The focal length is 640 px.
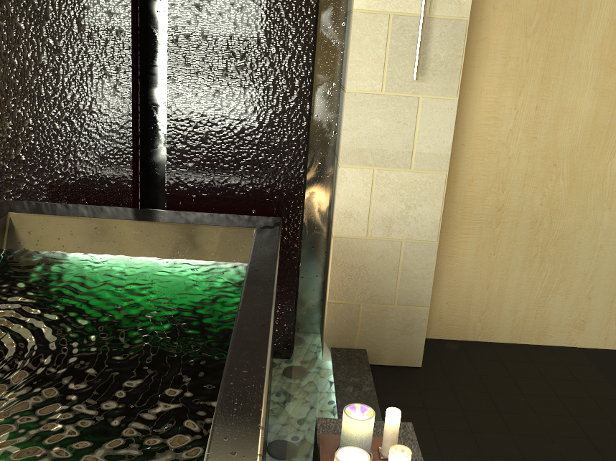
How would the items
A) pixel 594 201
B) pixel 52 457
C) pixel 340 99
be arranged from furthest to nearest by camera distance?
1. pixel 594 201
2. pixel 340 99
3. pixel 52 457

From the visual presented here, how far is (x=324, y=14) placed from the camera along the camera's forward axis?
2.79 metres

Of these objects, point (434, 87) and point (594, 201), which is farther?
point (594, 201)

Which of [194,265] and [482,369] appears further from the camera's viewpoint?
[482,369]

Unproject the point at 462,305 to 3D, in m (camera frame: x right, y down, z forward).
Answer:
(0.78, 0.38, 3.22)

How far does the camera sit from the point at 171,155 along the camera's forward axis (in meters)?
2.67

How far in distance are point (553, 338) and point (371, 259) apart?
46.3 inches

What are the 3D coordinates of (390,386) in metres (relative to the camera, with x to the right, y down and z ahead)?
(0.36, 0.68, 2.77)

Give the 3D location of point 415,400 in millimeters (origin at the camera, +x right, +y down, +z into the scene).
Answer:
(452, 716, 2674)

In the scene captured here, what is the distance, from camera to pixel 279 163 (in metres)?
2.69

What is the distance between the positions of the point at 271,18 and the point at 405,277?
1235 mm

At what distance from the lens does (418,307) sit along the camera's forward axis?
287 cm

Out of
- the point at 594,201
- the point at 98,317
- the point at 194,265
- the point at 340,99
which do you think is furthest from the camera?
the point at 594,201

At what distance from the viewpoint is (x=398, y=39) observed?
8.33 ft

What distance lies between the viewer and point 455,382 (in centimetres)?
285

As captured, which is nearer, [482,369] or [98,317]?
[98,317]

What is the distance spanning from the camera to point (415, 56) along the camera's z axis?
8.06 feet

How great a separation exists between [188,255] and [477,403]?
137 centimetres

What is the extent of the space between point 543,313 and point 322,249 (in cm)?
118

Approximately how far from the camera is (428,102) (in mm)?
2610

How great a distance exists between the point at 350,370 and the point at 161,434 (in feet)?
5.05

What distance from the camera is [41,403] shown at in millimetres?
1345

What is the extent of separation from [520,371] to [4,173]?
2473 millimetres
